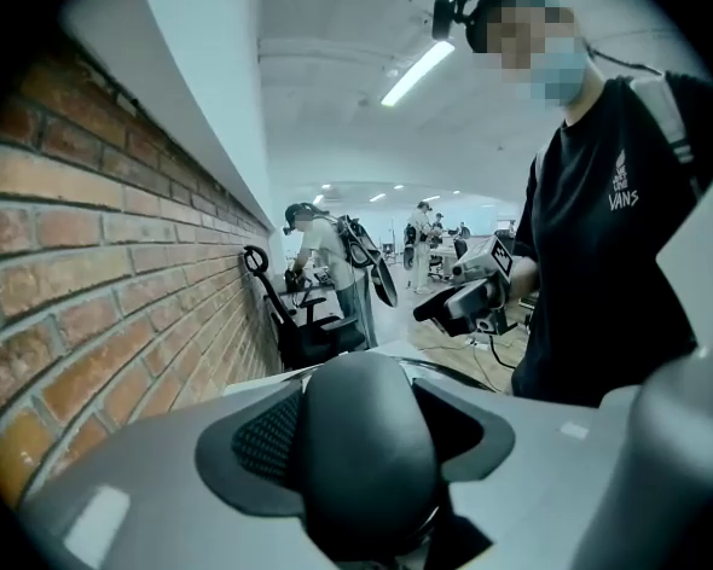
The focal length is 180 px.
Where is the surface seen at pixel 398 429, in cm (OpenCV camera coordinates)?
(2.0, 6.8, 7.1)

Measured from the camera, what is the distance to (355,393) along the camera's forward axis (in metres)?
0.094

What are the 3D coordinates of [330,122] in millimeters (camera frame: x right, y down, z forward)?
(-396, -2494, 2260)

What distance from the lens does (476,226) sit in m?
4.408

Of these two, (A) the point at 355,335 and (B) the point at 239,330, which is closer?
(B) the point at 239,330

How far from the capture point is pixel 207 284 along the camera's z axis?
0.495 m

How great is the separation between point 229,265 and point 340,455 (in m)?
0.905

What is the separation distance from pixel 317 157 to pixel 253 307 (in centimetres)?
266.1

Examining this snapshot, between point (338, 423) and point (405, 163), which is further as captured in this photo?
point (405, 163)

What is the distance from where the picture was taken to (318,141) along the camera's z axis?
2413mm

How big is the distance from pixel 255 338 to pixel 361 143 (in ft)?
10.494

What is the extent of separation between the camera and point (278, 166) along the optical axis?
244.1 centimetres

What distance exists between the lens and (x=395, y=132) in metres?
2.558

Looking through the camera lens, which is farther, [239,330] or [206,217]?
[239,330]

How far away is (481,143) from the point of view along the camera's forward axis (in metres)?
2.746

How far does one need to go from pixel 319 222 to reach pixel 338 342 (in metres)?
0.892

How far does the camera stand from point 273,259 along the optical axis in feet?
8.484

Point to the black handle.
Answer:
(364, 466)
